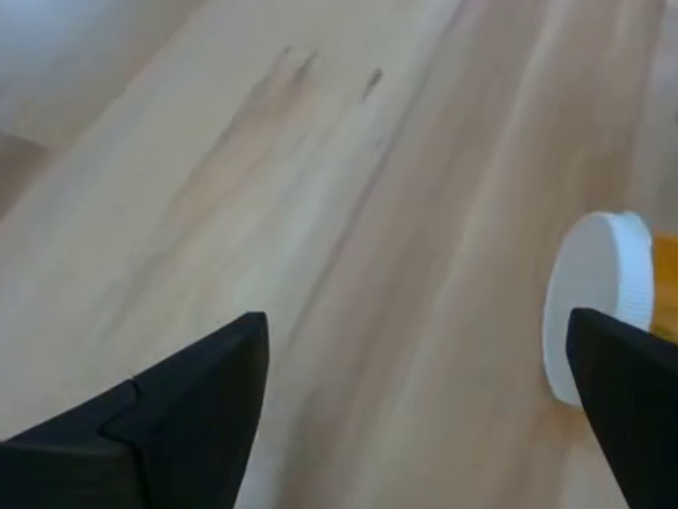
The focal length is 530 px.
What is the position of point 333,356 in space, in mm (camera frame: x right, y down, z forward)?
(-1, 27, 143)

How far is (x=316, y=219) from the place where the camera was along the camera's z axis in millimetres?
165

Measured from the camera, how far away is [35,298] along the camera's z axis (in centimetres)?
15.4

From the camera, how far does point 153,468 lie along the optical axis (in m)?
0.06

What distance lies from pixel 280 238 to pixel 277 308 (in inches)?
0.91

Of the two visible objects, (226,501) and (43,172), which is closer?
(226,501)

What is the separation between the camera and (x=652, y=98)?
0.19 meters

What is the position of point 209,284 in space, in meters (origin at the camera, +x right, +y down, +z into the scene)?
(-0.037, 0.008, 0.155)

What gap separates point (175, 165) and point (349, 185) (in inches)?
2.27

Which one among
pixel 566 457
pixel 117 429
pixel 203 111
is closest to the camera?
pixel 117 429

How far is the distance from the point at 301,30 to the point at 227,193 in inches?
3.21

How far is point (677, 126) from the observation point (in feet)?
0.59

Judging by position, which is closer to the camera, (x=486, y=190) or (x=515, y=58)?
(x=486, y=190)

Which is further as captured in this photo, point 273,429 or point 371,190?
point 371,190

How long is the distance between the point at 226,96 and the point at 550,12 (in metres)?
0.14

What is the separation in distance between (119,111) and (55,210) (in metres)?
0.04

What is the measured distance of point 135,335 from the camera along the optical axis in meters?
0.15

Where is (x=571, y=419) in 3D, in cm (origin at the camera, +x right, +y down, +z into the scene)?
(5.9, 4.2, 13.3)

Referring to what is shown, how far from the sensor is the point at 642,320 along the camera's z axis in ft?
0.34

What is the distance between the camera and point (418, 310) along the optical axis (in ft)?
0.49

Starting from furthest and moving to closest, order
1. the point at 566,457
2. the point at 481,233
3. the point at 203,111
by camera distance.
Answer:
the point at 203,111 > the point at 481,233 > the point at 566,457

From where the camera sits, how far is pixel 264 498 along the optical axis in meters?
0.13

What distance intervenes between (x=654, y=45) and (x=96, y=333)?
22.3 cm
